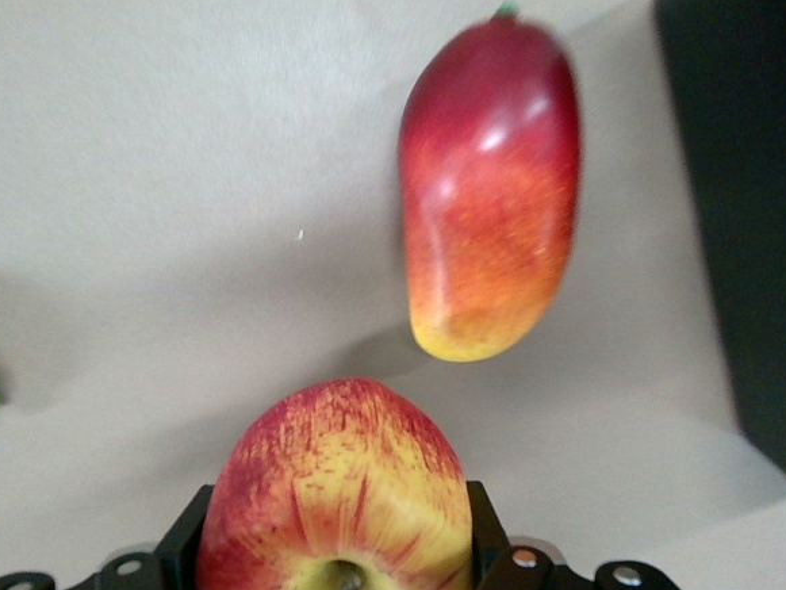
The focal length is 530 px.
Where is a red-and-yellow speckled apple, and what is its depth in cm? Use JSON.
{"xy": [336, 504], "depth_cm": 11.1}
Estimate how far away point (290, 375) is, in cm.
23.4
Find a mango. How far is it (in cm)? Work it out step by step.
Position in the image: (489, 194)
Edge pixels: (483, 21), (500, 353)
Apparent size = sqrt((500 - 483)^2 + (353 - 21)^2) = 332 px
Actual size: about 11.3 cm
Depth = focal length * actual size / apparent size = 530 * 11.3 / 332 = 18.0 cm
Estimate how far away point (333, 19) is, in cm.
19.4
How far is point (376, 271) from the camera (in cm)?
22.3
